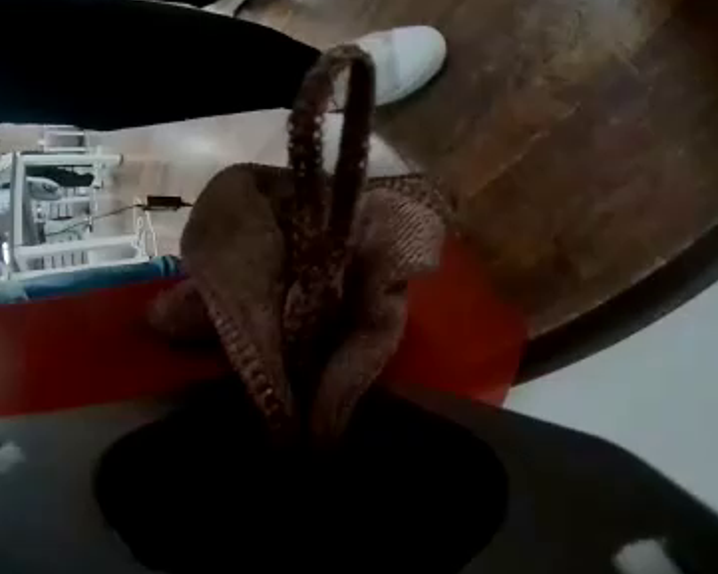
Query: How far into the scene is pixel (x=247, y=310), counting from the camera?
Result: ~8 cm
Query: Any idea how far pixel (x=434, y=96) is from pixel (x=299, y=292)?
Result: ~38 cm
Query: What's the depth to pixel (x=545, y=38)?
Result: ~25 cm
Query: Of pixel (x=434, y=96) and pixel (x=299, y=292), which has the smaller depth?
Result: Pixel (x=299, y=292)
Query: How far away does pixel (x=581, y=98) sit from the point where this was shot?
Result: ~26 cm
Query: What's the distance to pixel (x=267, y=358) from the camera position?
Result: ~8 cm
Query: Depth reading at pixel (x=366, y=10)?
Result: ~35 cm
